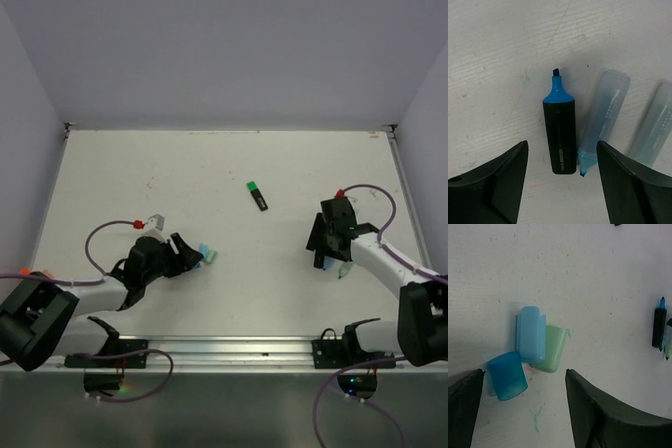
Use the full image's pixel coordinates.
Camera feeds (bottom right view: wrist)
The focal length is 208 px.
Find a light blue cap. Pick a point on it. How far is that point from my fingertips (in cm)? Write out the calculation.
Where the fingertips would meet: pixel (527, 372), depth ≈ 14.8 cm
Light blue cap: pixel (530, 332), depth ≈ 16.1 cm
Ahead = object depth - fingertip depth = 16.1 - 14.8 = 1.3 cm
Right of the fingertips ≈ 0.2 cm
Down from the fingertips ≈ -2.9 cm
Straight-line distance = √(ahead² + right² + down²) = √(1.3² + 0.2² + (-2.9)²) = 3.2 cm
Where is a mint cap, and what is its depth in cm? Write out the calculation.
Location: (551, 348)
Edges: (542, 371), (559, 327)
Size in pixels = √((559 - 542)² + (371 - 327)²) = 47 px
True size ≈ 4.1 cm
Depth = focal length × true size / size in pixels = 208 × 4.1 / 47 = 18.1 cm
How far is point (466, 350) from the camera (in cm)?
14.5
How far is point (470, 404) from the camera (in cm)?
11.4
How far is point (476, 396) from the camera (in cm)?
12.8
